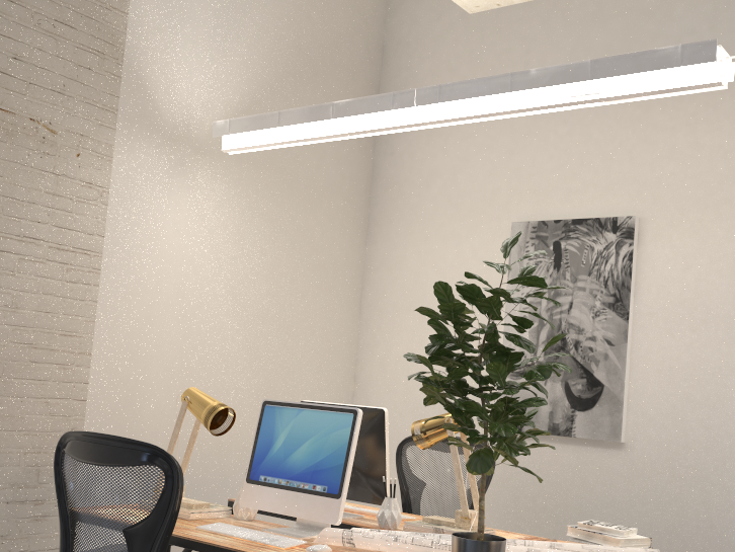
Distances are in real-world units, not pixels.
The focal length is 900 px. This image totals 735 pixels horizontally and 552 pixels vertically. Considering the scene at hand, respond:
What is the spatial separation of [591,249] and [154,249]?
229cm

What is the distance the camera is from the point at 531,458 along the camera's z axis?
4.89 metres

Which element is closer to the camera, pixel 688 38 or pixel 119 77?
pixel 119 77

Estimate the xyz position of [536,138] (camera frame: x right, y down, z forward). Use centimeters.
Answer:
(97, -79, 520)

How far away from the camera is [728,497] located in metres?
4.23

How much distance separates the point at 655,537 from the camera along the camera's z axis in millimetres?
4408

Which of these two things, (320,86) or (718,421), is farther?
(320,86)

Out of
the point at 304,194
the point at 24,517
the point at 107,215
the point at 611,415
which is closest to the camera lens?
the point at 24,517

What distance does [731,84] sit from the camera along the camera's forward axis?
179 inches

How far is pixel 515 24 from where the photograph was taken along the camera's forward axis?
5403 mm

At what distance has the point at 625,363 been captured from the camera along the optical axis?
4.61m

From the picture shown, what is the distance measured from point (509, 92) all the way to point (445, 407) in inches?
57.3

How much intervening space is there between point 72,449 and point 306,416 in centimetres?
91

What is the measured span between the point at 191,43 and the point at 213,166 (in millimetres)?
629

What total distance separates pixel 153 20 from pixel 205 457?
2.22 meters

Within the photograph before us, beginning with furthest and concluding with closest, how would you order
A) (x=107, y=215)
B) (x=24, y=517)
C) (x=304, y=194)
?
(x=304, y=194) > (x=107, y=215) > (x=24, y=517)

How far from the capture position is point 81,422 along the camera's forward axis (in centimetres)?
413

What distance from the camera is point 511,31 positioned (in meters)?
5.41

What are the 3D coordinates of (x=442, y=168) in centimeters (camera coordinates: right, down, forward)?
(46, -66, 556)

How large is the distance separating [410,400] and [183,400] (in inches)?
84.4

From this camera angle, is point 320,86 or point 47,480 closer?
point 47,480

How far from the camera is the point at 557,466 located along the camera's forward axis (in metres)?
4.79

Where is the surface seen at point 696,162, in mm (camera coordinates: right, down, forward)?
(1680, -578, 4603)
